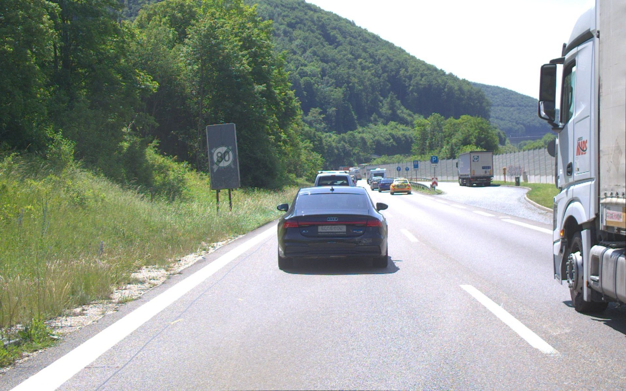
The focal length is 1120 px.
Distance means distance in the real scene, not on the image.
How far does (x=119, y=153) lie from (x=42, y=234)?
19.6 m

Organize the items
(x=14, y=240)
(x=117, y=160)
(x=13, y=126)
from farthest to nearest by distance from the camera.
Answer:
(x=117, y=160) > (x=13, y=126) > (x=14, y=240)

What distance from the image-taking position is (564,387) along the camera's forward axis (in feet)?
27.3

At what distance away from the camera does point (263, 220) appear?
3516cm

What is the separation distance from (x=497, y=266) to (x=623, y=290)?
9081 millimetres

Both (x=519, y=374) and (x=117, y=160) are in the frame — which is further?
(x=117, y=160)

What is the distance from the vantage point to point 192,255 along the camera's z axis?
23.7 meters

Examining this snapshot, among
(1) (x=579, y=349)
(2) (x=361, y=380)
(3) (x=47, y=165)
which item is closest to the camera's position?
(2) (x=361, y=380)

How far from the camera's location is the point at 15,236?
21.5m

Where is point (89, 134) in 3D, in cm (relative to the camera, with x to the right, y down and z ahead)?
(-800, -204, 4035)

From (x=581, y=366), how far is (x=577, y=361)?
31 cm

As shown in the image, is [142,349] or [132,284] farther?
[132,284]

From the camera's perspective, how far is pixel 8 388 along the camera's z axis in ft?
27.3

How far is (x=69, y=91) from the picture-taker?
4372 cm

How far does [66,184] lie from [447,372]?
23822 millimetres

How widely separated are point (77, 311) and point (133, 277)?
3324mm

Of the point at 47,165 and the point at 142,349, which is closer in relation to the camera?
the point at 142,349

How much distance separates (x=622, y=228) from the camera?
10670 millimetres

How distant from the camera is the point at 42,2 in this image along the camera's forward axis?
39.4m

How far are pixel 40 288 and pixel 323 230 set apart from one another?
5.20 meters

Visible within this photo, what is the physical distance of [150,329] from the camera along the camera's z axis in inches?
453

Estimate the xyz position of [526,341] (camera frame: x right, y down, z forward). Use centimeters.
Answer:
(206, 143, 1070)

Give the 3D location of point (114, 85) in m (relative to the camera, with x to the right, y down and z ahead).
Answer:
(-7.98, -4.29, 45.51)
